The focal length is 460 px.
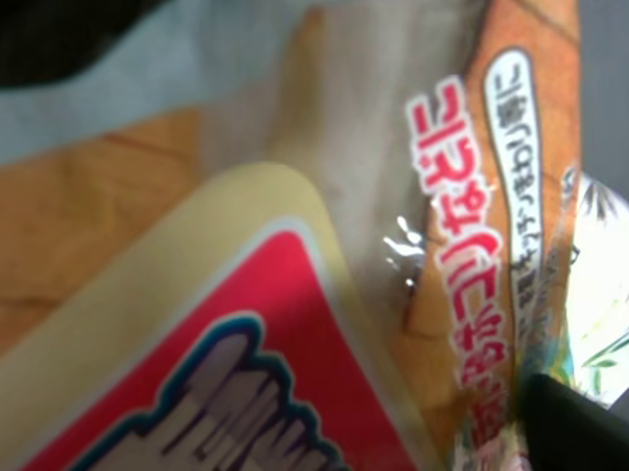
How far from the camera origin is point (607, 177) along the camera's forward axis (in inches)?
5.00

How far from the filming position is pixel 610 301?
0.111 m

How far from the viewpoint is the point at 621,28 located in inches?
4.58

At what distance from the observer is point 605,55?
11.8 cm

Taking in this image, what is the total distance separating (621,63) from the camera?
0.119 m
